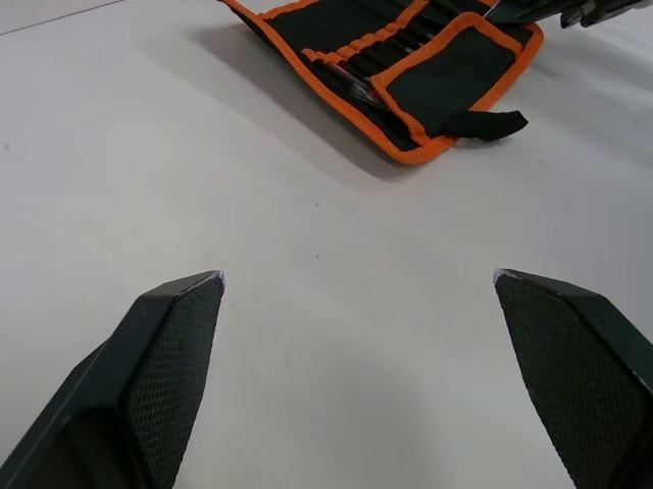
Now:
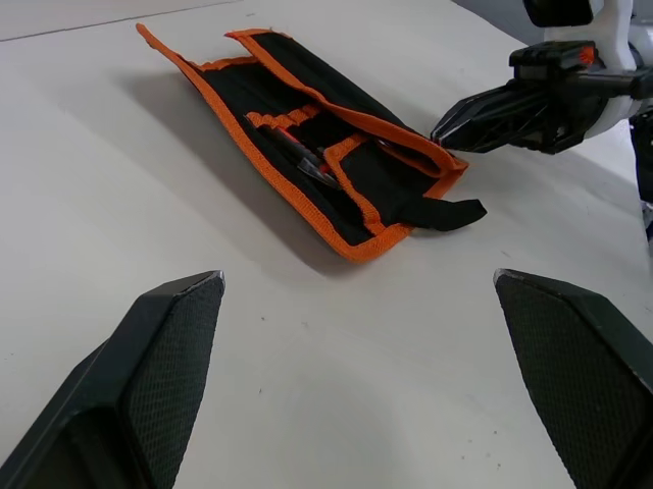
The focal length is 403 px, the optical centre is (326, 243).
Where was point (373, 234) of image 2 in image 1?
[420, 145]
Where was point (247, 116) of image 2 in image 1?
[303, 52]
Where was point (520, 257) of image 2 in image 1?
[563, 165]
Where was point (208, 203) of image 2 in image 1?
[276, 127]
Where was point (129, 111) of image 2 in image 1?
[203, 58]
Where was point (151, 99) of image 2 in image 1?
[219, 47]
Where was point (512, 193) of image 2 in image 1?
[556, 110]
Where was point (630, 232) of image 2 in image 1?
out of view
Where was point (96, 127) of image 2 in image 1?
[180, 73]
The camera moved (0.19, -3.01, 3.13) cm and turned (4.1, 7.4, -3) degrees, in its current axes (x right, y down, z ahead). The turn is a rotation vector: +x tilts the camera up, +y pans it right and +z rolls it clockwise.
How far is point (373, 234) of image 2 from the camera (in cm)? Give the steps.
In image 1: (420, 145)
Lens distortion: small
With the camera's turn undone = (420, 145) rotated by (-4.1, -7.4, 3) degrees = (370, 180)
Shift in y = 180 - 234 = -54 px
Pixels from centre = 180 - 243 = -63 px
Depth = (focal length × move down - pixels from centre × move ahead) / shift = (403 × (-3.01) - (-63) × 3.13) / (-54) = (-1213.03 - (-197.19)) / (-54) = -1015.84 / (-54) = 18.8 cm
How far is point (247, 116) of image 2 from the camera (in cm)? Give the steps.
In image 1: (303, 52)
Lens distortion: small
With the camera's turn undone = (303, 52) rotated by (-4.1, -7.4, 3) degrees = (261, 82)
Shift in y = 82 - 116 = -34 px
Pixels from centre = 82 - 243 = -161 px
Depth = (focal length × move down - pixels from centre × move ahead) / shift = (403 × (-3.01) - (-161) × 3.13) / (-34) = (-1213.03 - (-503.93)) / (-34) = -709.1 / (-34) = 20.9 cm
